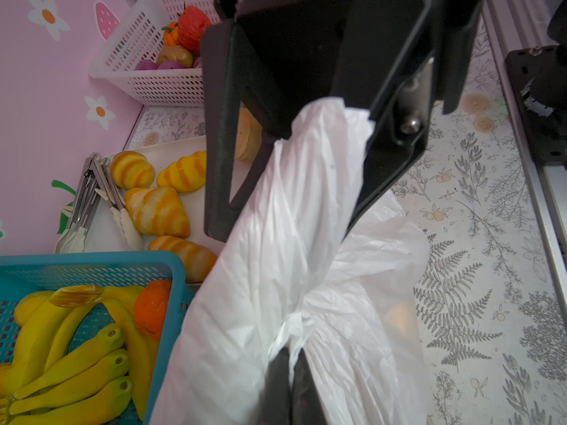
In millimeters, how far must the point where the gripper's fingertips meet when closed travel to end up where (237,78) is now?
106

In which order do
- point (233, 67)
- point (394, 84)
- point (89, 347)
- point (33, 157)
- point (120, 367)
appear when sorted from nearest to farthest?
point (394, 84)
point (233, 67)
point (120, 367)
point (89, 347)
point (33, 157)

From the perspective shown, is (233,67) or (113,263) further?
(113,263)

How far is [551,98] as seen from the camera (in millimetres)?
307

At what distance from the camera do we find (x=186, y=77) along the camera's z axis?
0.429 metres

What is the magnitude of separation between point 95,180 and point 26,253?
0.155 m

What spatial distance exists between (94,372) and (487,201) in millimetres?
547

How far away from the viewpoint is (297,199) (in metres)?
0.070

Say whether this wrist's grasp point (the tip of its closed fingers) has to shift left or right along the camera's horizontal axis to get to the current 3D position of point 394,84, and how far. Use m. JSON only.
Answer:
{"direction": "right", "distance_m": 0.027}

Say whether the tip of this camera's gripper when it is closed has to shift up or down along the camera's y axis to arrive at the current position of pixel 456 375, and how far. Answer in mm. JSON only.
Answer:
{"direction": "down", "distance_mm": 108}

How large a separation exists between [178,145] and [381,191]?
0.478 metres

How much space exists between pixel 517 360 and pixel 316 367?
0.852 feet

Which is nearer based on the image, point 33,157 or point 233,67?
point 233,67

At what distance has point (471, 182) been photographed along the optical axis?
31.8 centimetres

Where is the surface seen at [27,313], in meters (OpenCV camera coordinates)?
(-0.369, 0.136, 0.350)

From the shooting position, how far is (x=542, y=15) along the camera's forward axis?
0.390 meters

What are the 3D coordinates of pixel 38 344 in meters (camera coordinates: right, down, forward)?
(-0.331, 0.167, 0.326)

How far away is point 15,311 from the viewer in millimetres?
378

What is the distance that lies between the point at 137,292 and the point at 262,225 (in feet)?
1.087

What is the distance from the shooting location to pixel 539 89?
1.029 ft

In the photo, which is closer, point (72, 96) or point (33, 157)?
point (33, 157)

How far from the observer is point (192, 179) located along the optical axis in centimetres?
41.4

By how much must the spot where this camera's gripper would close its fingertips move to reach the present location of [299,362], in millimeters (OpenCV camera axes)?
(3, -6, -12)

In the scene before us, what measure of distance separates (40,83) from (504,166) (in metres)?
0.749

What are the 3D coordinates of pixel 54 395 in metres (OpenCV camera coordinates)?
(-0.295, 0.221, 0.307)

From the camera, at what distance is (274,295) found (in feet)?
0.250

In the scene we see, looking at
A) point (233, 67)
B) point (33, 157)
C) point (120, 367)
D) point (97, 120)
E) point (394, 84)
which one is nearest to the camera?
point (394, 84)
